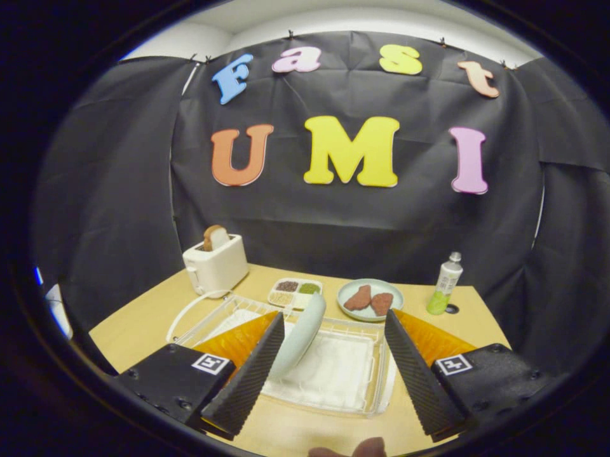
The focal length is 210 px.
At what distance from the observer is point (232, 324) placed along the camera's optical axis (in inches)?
17.98

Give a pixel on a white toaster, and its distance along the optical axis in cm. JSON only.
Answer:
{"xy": [216, 264], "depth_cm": 55.9}

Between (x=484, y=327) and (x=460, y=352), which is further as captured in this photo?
(x=484, y=327)

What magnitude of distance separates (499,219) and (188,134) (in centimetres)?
153.5

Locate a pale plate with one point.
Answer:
(302,339)

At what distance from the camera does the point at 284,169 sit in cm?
77.0

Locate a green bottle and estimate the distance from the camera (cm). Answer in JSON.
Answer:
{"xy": [446, 284], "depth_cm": 41.9}

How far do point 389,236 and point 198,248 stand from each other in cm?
68.0

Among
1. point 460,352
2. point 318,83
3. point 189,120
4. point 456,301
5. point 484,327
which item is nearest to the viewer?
point 460,352

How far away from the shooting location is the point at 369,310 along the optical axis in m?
0.510

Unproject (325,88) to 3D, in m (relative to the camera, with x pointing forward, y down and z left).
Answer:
(0.628, -0.644, -0.050)

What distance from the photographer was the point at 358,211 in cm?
73.7

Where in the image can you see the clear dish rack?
(378, 375)

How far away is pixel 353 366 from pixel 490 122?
1.061m

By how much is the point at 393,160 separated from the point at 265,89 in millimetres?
660

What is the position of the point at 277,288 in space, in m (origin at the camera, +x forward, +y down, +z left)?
(0.638, 0.221, 0.095)

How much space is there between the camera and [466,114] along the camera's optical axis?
48.3 centimetres

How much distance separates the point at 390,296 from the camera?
548 millimetres

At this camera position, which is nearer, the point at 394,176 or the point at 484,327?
the point at 484,327

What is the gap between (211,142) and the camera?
0.819 metres

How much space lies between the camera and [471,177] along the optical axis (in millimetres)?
559
